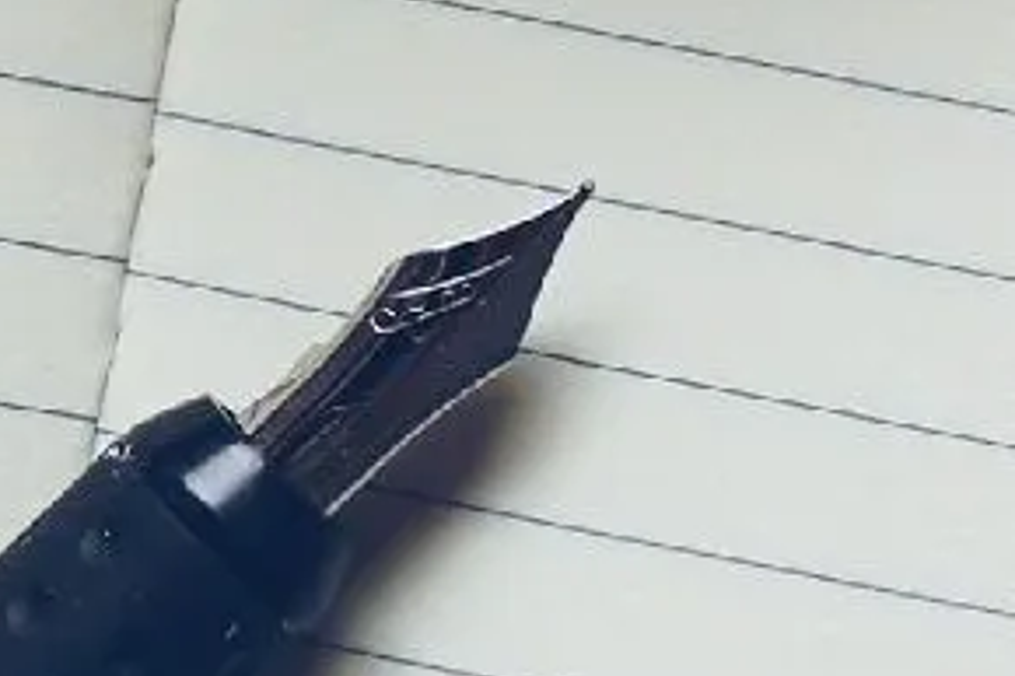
From one end to the other, the pen nib seen at 407,355 is roughly 0.02m.
The photo places the pen nib seen at 407,355 at a depth of 0.23m.
